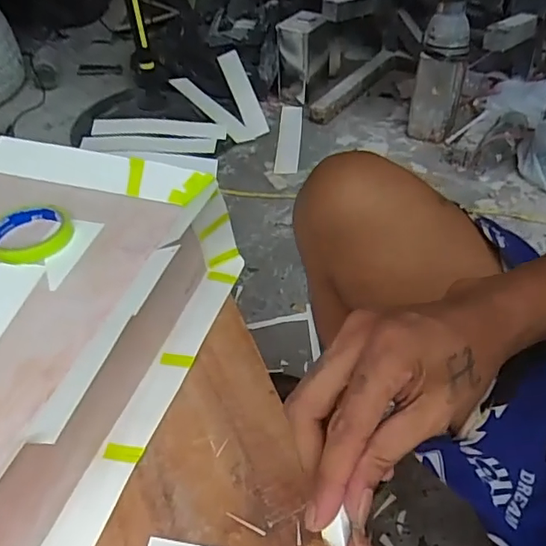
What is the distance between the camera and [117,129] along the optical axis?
1473 mm

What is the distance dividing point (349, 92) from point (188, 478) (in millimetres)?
1360

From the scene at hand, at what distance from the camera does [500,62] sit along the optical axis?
1584mm

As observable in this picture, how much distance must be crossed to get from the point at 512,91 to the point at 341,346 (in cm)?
152.6

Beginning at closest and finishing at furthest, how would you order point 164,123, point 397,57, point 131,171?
point 131,171
point 164,123
point 397,57

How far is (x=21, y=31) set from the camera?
212.4 centimetres

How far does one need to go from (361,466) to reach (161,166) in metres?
1.277

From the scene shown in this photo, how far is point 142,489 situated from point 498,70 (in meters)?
1.586

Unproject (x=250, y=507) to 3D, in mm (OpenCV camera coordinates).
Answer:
(-21, 238, 534)

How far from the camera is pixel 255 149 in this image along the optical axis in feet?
4.809

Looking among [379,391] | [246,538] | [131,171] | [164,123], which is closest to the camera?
[379,391]

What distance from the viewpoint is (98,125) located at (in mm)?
1489

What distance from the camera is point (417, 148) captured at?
1.449m

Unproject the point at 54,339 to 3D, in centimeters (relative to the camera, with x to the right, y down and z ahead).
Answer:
(-21.0, 6.5, 53.2)

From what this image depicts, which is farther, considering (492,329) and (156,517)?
(156,517)

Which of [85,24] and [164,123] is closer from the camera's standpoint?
[164,123]

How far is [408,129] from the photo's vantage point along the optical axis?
59.43 inches

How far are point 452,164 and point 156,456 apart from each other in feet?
3.549

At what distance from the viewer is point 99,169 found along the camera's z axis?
2.351 ft

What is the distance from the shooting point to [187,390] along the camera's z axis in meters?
0.633

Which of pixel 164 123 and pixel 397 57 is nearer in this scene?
pixel 164 123

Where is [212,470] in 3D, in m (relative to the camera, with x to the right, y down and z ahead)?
(-0.063, 0.210, 0.565)
